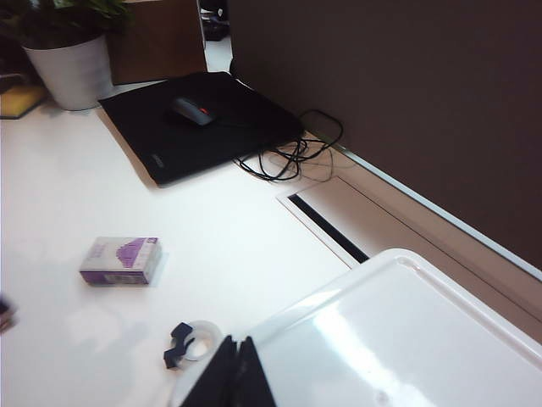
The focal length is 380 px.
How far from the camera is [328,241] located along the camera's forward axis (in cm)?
48.3

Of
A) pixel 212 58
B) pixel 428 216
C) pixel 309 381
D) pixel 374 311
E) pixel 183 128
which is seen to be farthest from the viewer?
pixel 212 58

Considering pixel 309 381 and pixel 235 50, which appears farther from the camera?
pixel 235 50

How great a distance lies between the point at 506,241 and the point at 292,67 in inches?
16.23

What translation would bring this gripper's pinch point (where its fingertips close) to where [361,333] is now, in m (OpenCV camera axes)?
(0.055, 0.034, 0.112)

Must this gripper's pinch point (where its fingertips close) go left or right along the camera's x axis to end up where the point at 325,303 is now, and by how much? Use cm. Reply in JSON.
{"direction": "right", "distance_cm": 3.8}

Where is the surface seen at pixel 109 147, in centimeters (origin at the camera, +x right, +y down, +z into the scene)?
(-29.9, -9.9, 69.5)

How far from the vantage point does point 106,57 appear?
81.2 centimetres

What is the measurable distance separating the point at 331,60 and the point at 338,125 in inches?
3.83

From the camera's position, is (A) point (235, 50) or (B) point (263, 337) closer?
(B) point (263, 337)

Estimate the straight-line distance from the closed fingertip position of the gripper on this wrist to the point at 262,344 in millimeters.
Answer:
116

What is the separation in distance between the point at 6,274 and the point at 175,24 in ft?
2.036

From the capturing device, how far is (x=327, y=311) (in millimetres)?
220

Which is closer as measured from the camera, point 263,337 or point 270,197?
point 263,337

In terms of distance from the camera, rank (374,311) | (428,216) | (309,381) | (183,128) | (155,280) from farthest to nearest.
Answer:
(183,128) > (428,216) > (155,280) > (374,311) > (309,381)

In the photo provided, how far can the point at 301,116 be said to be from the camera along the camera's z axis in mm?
686

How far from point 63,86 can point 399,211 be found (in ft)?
2.283

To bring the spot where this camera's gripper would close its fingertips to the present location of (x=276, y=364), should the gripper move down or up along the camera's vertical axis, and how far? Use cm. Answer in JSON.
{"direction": "down", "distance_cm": 4.5}

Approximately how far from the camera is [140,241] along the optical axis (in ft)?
1.501

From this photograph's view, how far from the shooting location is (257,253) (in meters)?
0.474

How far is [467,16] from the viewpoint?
35.7 centimetres

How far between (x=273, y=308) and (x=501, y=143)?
282 mm

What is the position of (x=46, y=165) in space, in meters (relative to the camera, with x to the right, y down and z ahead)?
(-0.389, -0.062, 0.655)

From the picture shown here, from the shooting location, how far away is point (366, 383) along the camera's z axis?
0.614 ft

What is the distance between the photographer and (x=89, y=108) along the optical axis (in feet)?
2.712

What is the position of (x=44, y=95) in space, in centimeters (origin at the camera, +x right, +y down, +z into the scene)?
(-51.7, -23.9, 86.5)

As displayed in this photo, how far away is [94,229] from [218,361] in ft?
1.622
